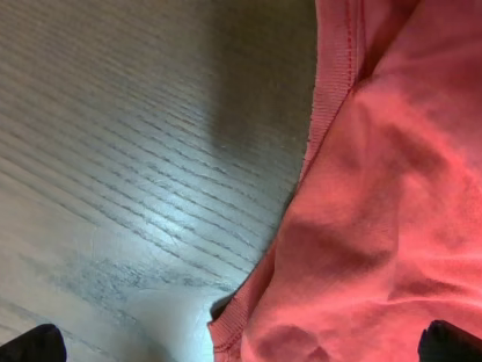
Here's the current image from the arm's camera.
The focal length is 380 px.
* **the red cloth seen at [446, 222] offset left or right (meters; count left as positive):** -0.09
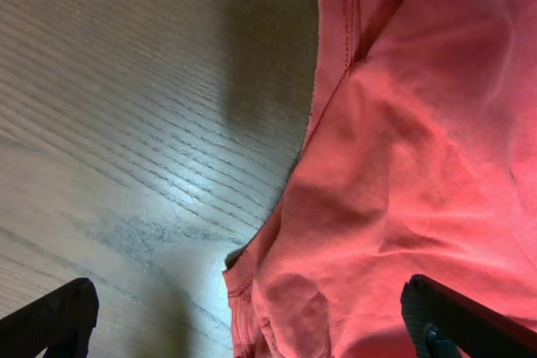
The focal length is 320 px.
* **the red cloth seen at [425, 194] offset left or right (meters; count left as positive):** -0.09
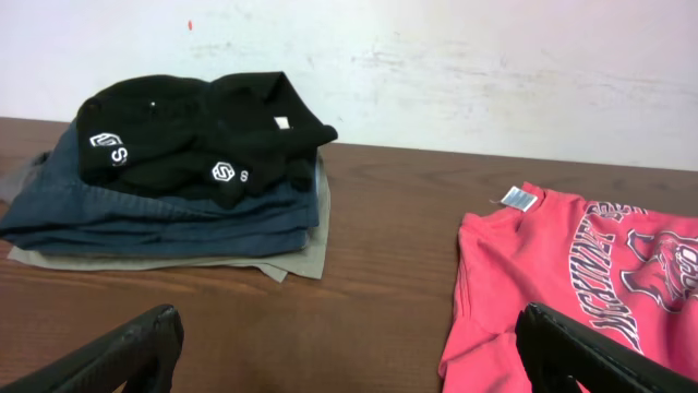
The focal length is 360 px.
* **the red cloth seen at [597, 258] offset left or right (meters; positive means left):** -0.28
